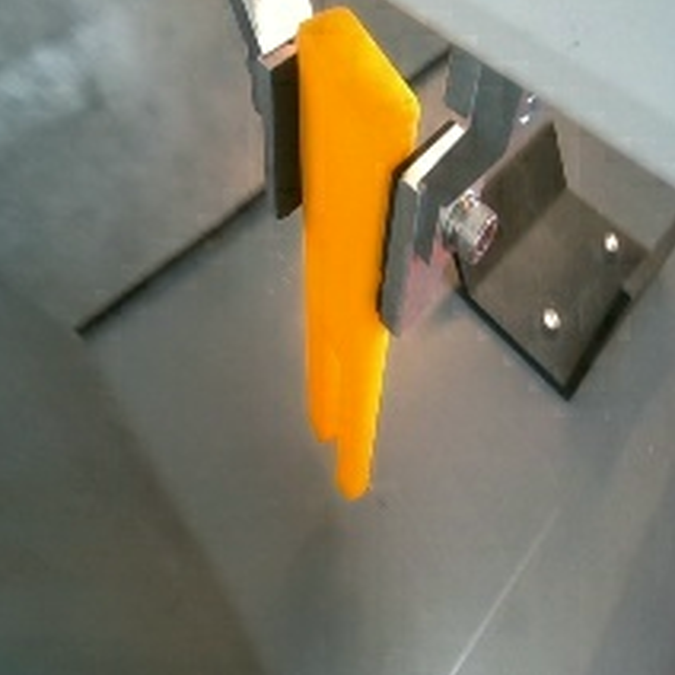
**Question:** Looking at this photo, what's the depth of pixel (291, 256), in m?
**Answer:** 0.349 m

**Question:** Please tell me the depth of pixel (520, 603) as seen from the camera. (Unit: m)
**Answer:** 0.251 m

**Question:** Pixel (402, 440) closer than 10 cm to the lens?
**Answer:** nope

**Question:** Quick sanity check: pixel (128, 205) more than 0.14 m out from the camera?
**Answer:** yep

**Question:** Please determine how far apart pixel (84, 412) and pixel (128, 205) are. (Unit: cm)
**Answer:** 11.1 cm

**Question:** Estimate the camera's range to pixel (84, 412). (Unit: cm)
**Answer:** 25.7 cm

